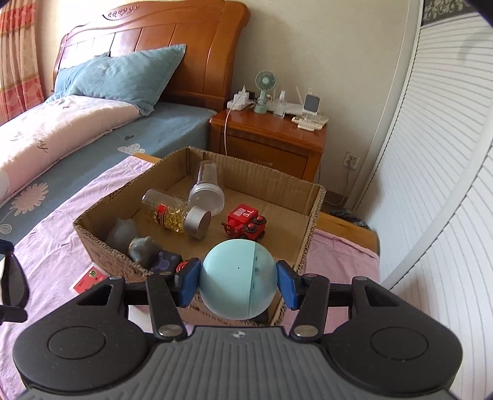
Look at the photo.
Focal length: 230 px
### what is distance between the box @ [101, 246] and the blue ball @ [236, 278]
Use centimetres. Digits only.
16.7

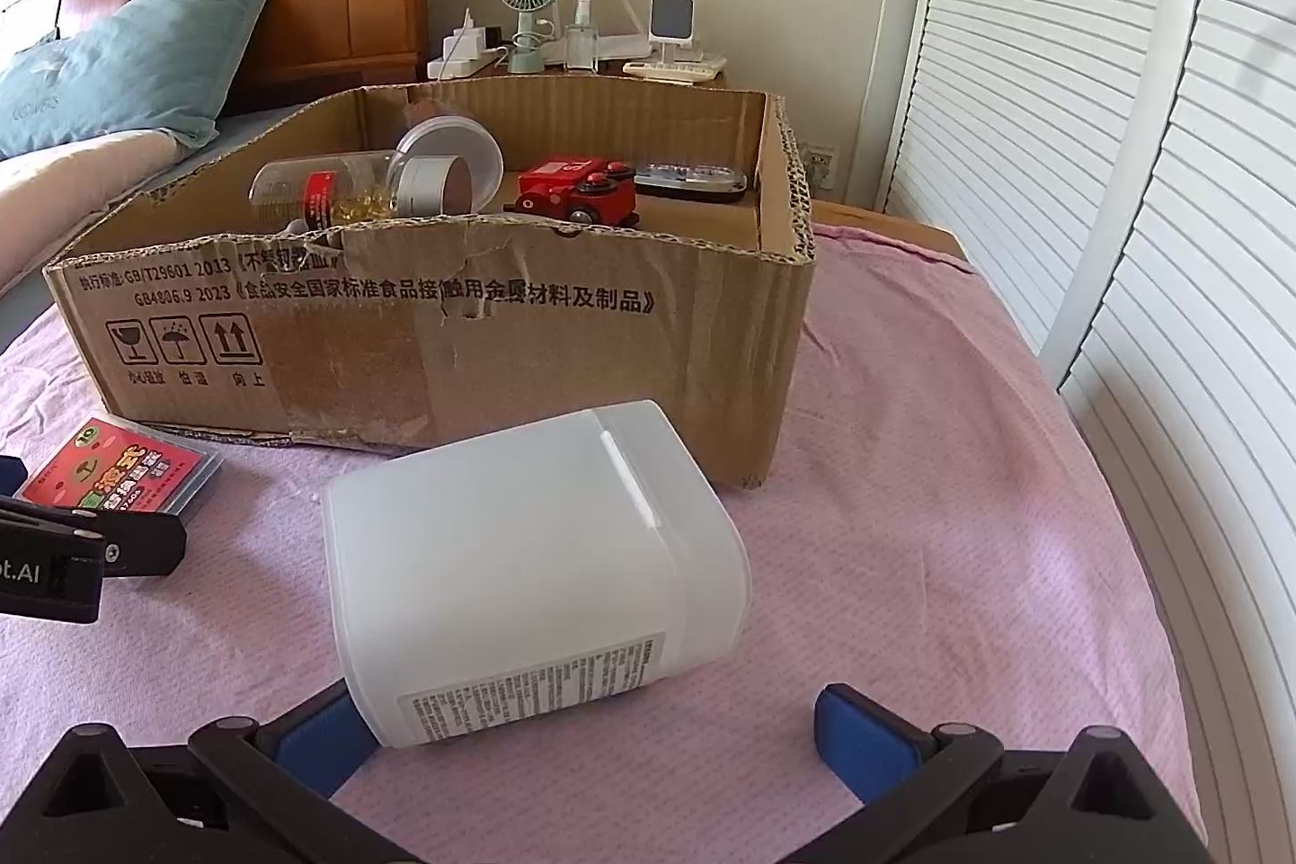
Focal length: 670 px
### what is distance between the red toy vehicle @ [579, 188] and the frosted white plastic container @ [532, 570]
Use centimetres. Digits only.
19.8

